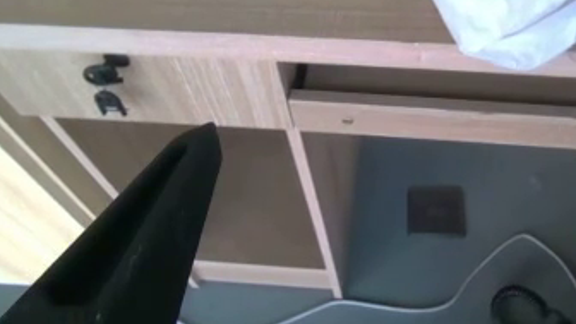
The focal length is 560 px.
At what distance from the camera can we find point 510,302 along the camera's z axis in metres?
1.001

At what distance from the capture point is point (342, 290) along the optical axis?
104.0 centimetres

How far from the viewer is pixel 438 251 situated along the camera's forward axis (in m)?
1.084

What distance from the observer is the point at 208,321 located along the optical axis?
1.091 m

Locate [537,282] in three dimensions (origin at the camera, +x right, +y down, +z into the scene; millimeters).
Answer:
(470, 229, 1015)

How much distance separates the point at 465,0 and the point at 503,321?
30.81 inches

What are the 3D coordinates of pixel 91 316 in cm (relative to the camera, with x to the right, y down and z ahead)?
(-2.7, 2.2, 8.6)

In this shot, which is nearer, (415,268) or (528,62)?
(528,62)

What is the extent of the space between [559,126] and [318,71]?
0.784 feet

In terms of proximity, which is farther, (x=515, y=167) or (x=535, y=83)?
(x=515, y=167)

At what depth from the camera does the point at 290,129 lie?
59.3 centimetres

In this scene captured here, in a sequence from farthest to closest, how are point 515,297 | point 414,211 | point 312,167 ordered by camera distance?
point 414,211 > point 515,297 > point 312,167

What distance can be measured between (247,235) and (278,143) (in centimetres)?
20.3

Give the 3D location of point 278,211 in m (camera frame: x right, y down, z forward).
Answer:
(-0.014, 0.091, 1.052)

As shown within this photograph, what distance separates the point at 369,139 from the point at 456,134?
69.8 centimetres

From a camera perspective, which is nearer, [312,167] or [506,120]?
[506,120]

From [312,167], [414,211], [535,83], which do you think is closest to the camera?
[535,83]

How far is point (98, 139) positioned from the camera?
773mm

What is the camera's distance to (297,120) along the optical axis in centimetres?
58.0

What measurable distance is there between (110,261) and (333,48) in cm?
38.0

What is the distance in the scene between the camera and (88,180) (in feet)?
2.654

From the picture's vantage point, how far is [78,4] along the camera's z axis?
1.680 feet

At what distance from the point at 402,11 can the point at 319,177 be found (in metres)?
0.331
